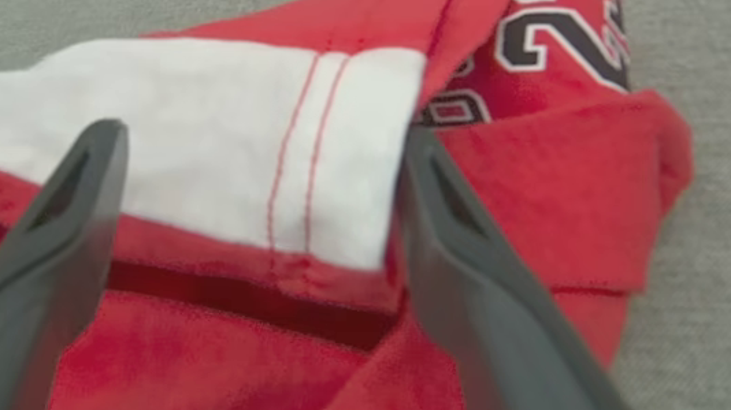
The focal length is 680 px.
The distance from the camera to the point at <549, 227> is 0.117 m.
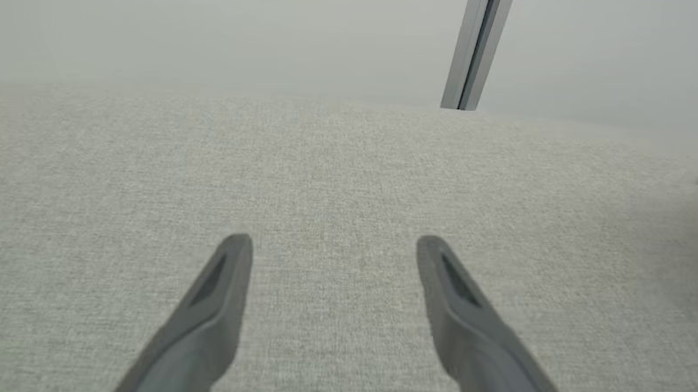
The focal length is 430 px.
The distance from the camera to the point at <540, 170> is 0.311 m.
